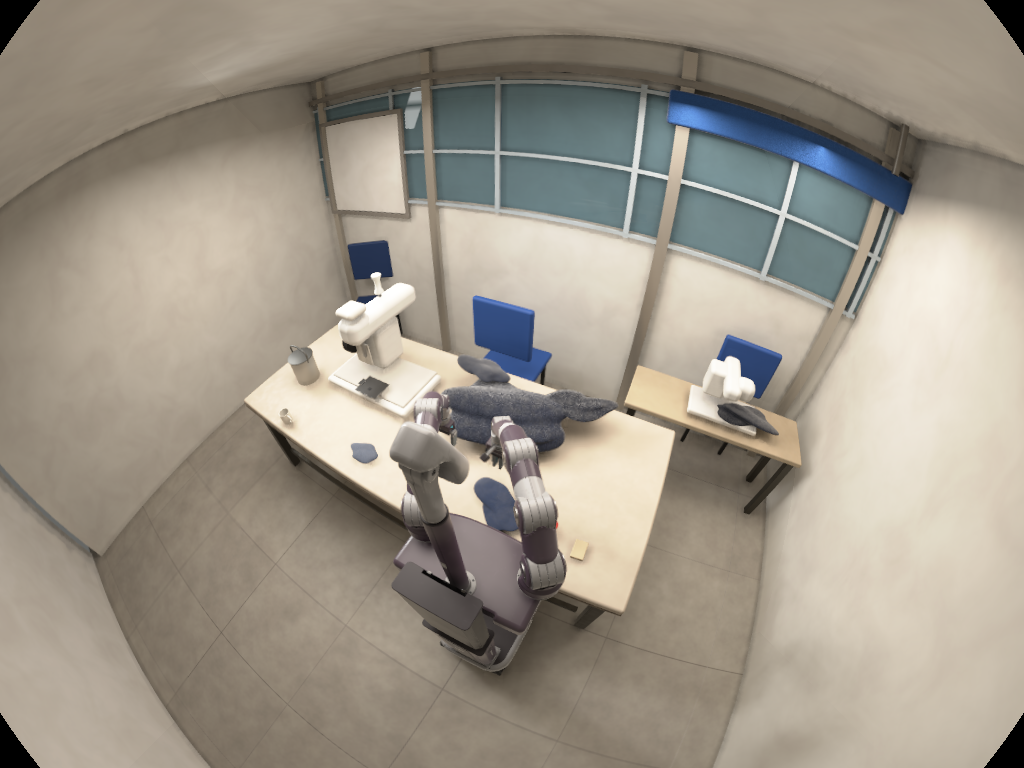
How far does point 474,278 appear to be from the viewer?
118.80 inches

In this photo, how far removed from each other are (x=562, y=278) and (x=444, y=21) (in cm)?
193.9

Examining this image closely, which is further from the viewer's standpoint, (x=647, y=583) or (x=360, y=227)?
(x=360, y=227)

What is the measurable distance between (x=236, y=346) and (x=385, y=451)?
2.322m

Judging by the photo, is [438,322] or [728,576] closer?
[728,576]

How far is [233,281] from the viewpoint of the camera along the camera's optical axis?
2.570 meters

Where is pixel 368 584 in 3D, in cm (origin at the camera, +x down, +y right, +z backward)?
(126.7, -90.7, -195.8)

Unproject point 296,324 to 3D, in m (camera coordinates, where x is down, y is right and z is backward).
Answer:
(-0.640, -2.318, -3.445)

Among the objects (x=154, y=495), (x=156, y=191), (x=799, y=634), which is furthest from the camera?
(x=154, y=495)

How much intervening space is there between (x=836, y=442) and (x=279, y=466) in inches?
159.51

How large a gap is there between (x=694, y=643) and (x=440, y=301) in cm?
338.6

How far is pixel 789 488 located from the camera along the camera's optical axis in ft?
6.761

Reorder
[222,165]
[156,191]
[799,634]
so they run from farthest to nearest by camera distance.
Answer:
[222,165] → [156,191] → [799,634]

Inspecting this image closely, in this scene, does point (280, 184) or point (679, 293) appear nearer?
point (679, 293)

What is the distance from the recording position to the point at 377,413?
2.026m

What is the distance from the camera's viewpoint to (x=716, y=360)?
6.685 ft

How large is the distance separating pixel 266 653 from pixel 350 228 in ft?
12.301

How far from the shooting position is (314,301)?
11.727 ft

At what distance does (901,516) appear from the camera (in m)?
0.842

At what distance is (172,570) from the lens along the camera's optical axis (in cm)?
171.0

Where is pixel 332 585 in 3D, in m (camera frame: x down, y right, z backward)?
(1.297, -1.155, -1.919)

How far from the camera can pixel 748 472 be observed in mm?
2592

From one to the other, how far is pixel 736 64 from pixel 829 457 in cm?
238.0
